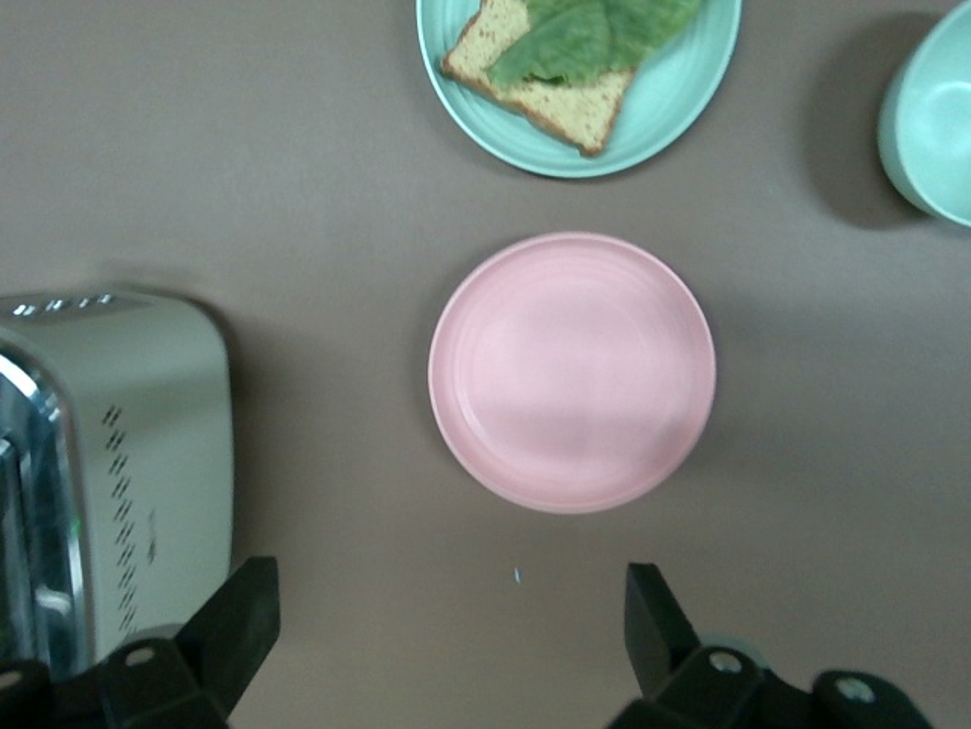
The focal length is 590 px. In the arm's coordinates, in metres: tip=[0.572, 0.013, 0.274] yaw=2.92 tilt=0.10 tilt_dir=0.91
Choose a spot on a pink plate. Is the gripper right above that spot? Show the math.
Pink plate: pixel (571, 365)
Where the gripper would land: (492, 389)
Error right in the picture ≈ 0.058 m
Error up in the picture ≈ 0.018 m
Picture right, in the arm's axes = (cos(yaw), sin(yaw)) = (cos(2.92), sin(2.92)) = (-0.976, 0.220)
Picture up, in the arm's axes = (-sin(yaw), cos(yaw)) = (-0.220, -0.976)
Move = error right × picture right + error up × picture up = 0.058 × (-0.976, 0.220) + 0.018 × (-0.220, -0.976) = (-0.061, -0.005) m
Target = tip + move = (0.572, 0.013) + (-0.061, -0.005) = (0.511, 0.008) m
Length of the move = √((-0.061)² + (-0.005)²) = 0.061 m
Lined up (within 0.02 m)? 0.061 ≥ 0.02, so no
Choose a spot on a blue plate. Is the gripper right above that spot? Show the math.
Blue plate: pixel (675, 82)
Where the gripper would land: (492, 389)
Error right in the picture ≈ 0.123 m
Error up in the picture ≈ 0.204 m
Picture right, in the arm's axes = (cos(yaw), sin(yaw)) = (cos(2.92), sin(2.92)) = (-0.976, 0.220)
Picture up, in the arm's axes = (-sin(yaw), cos(yaw)) = (-0.220, -0.976)
Move = error right × picture right + error up × picture up = 0.123 × (-0.976, 0.220) + 0.204 × (-0.220, -0.976) = (-0.165, -0.172) m
Target = tip + move = (0.572, 0.013) + (-0.165, -0.172) = (0.407, -0.159) m
Length of the move = √((-0.165)² + (-0.172)²) = 0.238 m
Lined up (within 0.02 m)? 0.238 ≥ 0.02, so no
